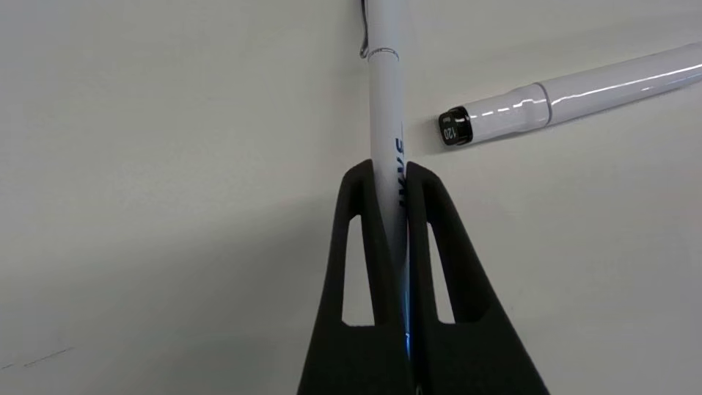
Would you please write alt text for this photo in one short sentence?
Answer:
A black gripper closes around a white pen while another white pen-like object lies to the right.
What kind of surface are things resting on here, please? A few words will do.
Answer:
A plain, pale, smooth surface
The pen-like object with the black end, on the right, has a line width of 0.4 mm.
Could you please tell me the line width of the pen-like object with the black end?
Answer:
0.4 mm
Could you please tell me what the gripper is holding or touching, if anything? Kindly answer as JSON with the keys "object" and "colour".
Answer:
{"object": "pen", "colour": "white"}
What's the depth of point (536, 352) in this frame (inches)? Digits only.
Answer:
6.7
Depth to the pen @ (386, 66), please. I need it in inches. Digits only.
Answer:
5.1
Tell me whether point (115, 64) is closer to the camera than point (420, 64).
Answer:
yes
